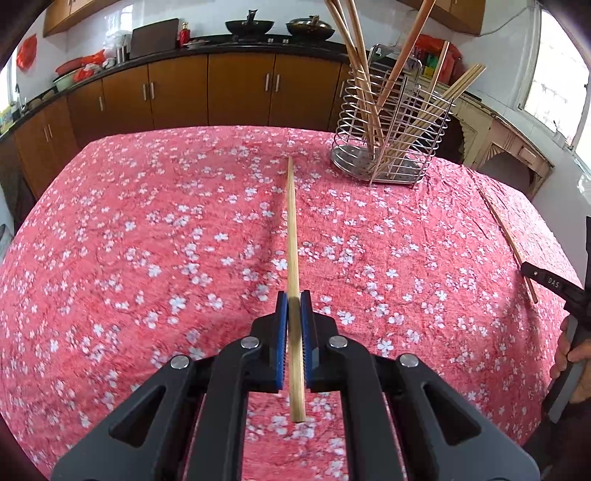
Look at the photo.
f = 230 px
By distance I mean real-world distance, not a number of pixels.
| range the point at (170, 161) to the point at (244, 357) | 10.4 inches |
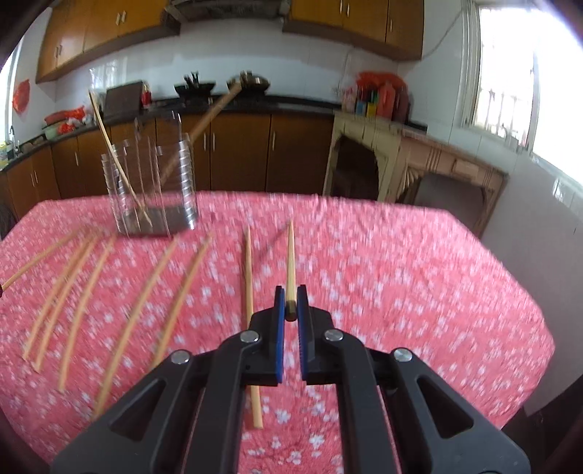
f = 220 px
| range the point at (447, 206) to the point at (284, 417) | 63.2 inches |
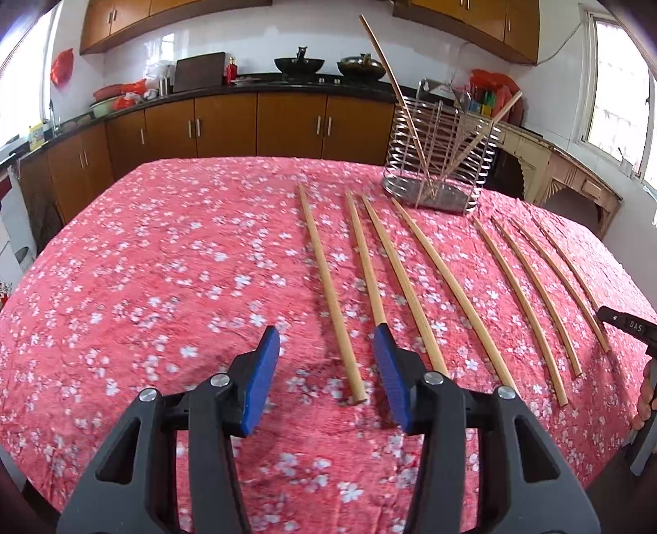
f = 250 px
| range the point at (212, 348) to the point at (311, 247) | 4.6 inches |
